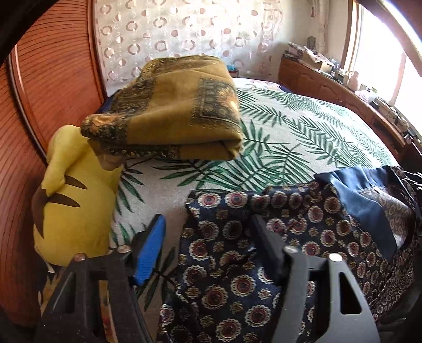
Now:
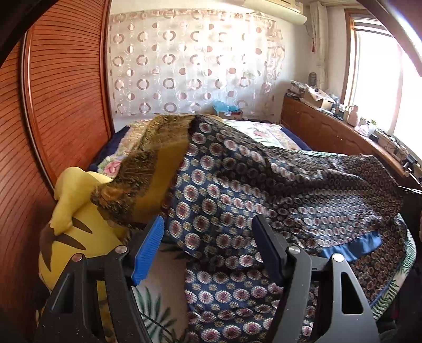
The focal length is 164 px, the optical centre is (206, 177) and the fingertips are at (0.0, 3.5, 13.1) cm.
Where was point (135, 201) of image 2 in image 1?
[130, 119]
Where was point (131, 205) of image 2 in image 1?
[125, 123]
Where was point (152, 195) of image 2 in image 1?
[150, 112]
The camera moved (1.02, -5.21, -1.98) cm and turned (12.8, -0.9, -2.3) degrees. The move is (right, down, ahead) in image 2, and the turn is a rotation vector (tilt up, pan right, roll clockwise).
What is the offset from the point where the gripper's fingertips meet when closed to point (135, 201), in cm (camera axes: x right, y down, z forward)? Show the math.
Match in image 1: (130, 119)
Lens distortion: too large to triangulate
Depth ~ 16.7 cm
Right of the camera ~ -7.9 cm
Down from the camera ~ 2.6 cm
From the fingertips = (right, down, depth) - fingertips = (-7.9, 2.6, 16.7) - (0.0, 3.5, 13.1) = (-7.9, -0.9, 3.6) cm
Is that point where the fingertips would close? no
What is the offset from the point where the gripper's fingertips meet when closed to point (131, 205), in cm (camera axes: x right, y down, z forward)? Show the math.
Match in image 1: (125, 123)
Lens distortion: too large to triangulate
Depth ~ 16.3 cm
Right of the camera ~ -8.2 cm
Down from the camera ~ 3.0 cm
From the fingertips = (right, down, depth) - fingertips = (-8.2, 3.0, 16.3) - (0.0, 3.5, 13.1) = (-8.2, -0.5, 3.2) cm
Is that point where the fingertips would close? no
